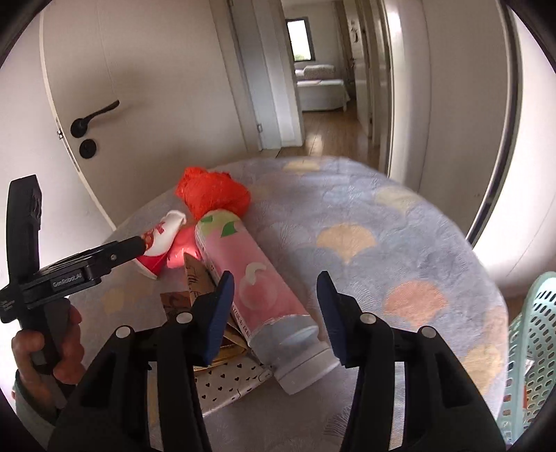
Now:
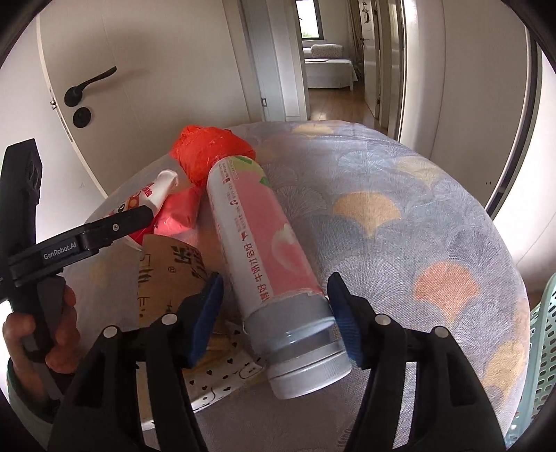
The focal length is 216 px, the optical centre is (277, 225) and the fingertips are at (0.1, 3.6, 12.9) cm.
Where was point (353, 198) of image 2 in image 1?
[334, 230]
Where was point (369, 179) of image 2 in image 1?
[349, 212]
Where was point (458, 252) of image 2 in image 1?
[427, 271]
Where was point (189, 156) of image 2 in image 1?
[193, 198]
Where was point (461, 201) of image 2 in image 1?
[434, 224]
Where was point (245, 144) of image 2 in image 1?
[242, 187]
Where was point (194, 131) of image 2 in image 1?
[197, 174]
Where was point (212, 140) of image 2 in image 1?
[213, 185]
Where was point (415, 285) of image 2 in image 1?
[385, 302]
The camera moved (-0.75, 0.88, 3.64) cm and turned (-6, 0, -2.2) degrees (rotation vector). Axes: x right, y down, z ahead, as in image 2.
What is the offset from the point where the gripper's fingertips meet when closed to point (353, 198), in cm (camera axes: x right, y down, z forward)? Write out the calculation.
Match in image 1: (334, 230)
Lens distortion: too large to triangulate
Estimated depth ≈ 17.6 cm
Right of the camera ≈ 6.5 cm
Down from the camera ≈ -2.3 cm
Offset = (right, down, depth) − fingertips = (6.5, -2.3, 17.6) − (0.1, 3.6, 12.9) = (6.4, -5.9, 4.7) cm
If I closed now, would that point be between the fingertips? no
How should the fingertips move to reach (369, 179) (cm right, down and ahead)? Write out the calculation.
Match in image 1: (349, 212)
Lens distortion: too large to triangulate
Estimated depth ≈ 18.7 cm
Right of the camera ≈ 8.7 cm
Down from the camera ≈ -4.3 cm
Offset = (right, down, depth) − fingertips = (8.7, -4.3, 18.7) − (0.1, 3.6, 12.9) = (8.6, -7.9, 5.8) cm
If I closed now, would that point be between the fingertips? no
